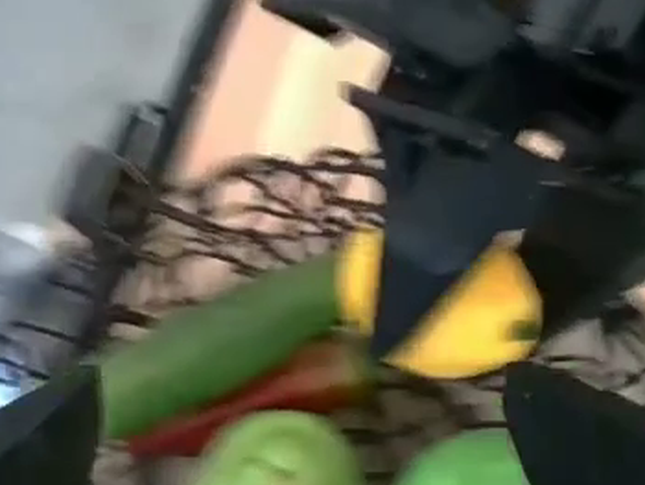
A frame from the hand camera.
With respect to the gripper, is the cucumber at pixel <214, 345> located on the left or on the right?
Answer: left
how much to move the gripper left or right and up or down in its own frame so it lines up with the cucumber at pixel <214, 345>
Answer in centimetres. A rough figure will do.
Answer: 2 centimetres left, 6 centimetres down
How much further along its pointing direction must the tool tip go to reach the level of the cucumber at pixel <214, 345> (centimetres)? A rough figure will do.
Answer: about 15 centimetres
